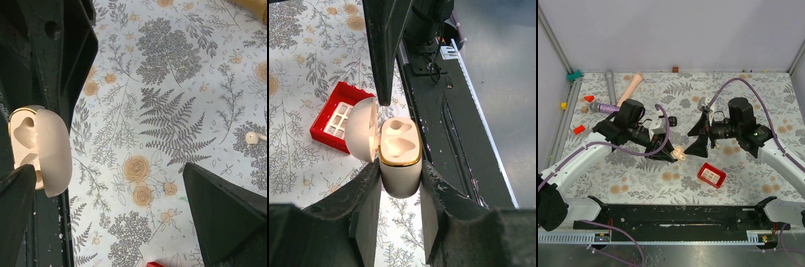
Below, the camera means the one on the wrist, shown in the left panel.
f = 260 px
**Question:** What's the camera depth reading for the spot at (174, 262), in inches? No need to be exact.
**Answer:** Close to 13 inches.

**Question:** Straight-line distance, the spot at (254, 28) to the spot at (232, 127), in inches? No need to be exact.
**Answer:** That's roughly 7 inches.

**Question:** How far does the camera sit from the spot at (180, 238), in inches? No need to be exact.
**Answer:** I'd say 13 inches.

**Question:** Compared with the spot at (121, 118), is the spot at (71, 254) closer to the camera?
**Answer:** Yes

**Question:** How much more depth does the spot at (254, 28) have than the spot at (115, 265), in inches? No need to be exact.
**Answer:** About 3 inches.

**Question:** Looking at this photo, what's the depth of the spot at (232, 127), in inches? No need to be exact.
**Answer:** I'd say 15 inches.

